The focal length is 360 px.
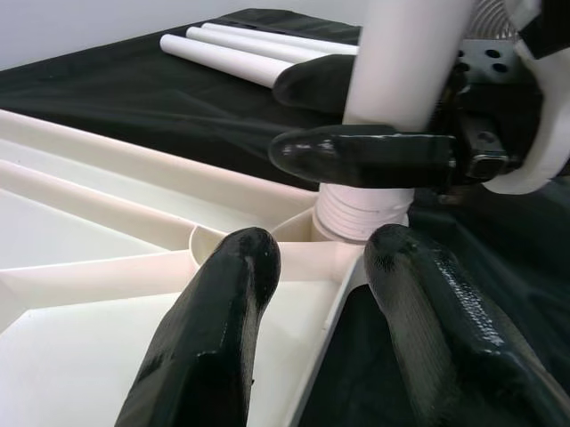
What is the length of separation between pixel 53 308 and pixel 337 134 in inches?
7.76

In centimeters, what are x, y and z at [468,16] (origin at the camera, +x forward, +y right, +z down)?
(12.7, 6.3, -7.0)

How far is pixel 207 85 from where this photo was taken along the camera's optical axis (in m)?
0.490

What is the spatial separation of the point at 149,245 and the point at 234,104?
0.248 meters

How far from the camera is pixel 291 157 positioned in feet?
0.497

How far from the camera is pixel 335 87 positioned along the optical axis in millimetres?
198

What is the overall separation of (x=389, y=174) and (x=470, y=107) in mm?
40

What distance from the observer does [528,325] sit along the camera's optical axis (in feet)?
0.671

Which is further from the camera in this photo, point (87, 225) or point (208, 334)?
point (87, 225)

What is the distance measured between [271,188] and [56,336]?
15.4 centimetres

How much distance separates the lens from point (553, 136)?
136 mm

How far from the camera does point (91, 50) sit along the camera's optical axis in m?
0.567

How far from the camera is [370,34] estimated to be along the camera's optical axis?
13.7 cm

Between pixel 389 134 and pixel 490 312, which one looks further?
pixel 389 134

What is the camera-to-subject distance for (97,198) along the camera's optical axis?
256mm

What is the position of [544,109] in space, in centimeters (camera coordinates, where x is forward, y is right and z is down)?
(13.9, 9.8, -4.0)

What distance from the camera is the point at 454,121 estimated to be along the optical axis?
144mm

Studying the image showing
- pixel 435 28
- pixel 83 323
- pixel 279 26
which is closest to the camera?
pixel 435 28

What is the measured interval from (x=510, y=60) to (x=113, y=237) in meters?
0.250

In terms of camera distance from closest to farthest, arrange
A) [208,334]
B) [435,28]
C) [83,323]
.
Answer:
[208,334] < [435,28] < [83,323]

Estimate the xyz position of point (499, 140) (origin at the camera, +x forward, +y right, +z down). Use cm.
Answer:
(14.2, 8.2, -2.9)

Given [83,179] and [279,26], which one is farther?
[279,26]

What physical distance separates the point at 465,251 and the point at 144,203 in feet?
0.762
